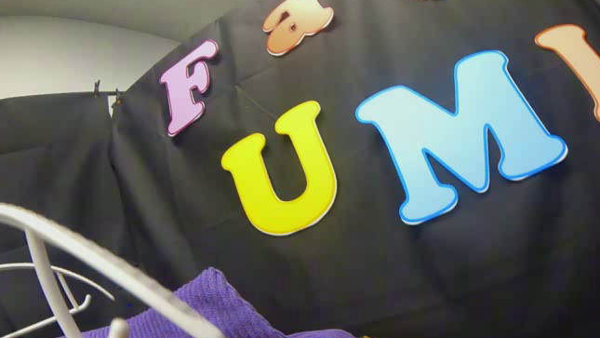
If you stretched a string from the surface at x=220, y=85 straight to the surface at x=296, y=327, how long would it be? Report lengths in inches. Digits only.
29.3
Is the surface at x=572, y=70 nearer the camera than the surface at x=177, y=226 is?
yes
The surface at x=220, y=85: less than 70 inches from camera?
yes
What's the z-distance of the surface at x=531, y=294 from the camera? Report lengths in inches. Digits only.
13.3
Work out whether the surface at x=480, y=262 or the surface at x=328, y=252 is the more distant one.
surface at x=328, y=252
